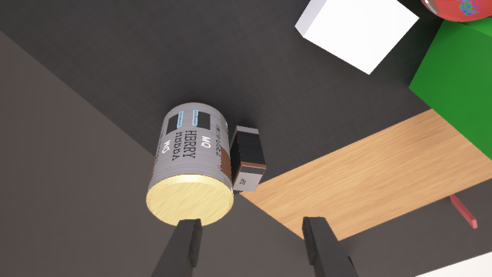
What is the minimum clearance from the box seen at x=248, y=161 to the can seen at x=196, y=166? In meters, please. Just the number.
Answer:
0.009
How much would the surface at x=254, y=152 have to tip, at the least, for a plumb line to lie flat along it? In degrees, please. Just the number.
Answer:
0
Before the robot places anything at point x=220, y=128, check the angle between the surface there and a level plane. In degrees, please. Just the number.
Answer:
90
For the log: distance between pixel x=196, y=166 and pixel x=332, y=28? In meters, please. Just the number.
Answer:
0.160
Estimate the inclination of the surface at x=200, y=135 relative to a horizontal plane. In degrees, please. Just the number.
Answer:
90
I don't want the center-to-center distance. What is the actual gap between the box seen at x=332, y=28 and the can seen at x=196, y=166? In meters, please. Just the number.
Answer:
0.115
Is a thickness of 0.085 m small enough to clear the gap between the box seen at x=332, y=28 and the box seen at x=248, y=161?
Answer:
yes
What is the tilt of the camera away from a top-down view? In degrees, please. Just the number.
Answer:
42
